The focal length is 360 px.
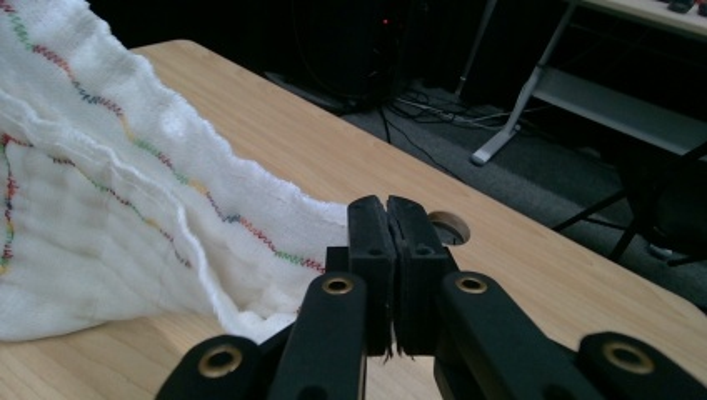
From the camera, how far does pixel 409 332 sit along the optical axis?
0.244 feet

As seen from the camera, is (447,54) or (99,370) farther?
(447,54)

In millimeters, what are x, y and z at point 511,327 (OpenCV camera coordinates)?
(25, 20, 56)

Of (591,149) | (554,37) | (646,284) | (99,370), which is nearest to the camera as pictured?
(99,370)

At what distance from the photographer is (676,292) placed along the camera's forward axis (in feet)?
4.120

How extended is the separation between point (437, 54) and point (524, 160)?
81.4 centimetres

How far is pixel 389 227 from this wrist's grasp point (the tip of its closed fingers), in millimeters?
25

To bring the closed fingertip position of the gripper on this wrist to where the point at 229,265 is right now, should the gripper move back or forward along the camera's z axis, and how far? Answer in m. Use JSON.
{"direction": "forward", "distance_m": 0.019}

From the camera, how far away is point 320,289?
2.55 inches

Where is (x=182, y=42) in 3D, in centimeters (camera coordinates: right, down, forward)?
(-28.9, -26.7, 61.2)

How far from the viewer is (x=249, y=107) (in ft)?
1.617

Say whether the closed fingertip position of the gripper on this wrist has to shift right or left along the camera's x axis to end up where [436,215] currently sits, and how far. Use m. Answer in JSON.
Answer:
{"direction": "right", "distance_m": 0.083}

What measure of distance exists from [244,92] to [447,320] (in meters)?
0.518

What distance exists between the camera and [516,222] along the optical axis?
1.334ft

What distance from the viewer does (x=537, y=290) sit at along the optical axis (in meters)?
0.339

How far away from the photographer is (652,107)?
4.982 feet

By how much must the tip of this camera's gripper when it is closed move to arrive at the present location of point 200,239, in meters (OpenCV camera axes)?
(-0.065, 0.008, 0.022)

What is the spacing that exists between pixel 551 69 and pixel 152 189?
1927mm

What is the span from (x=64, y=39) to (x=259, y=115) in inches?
13.43

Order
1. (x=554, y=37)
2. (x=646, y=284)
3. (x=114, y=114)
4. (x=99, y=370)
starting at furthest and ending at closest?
(x=554, y=37)
(x=646, y=284)
(x=99, y=370)
(x=114, y=114)

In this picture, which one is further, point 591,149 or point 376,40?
point 591,149

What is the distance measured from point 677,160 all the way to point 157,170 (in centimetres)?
107.3

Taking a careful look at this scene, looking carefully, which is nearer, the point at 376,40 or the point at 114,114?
the point at 114,114

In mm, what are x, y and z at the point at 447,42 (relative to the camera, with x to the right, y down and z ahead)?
(539, -894, 2053)

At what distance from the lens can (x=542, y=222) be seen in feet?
4.804

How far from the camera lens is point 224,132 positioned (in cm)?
44.2

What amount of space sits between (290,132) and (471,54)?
1.880 metres
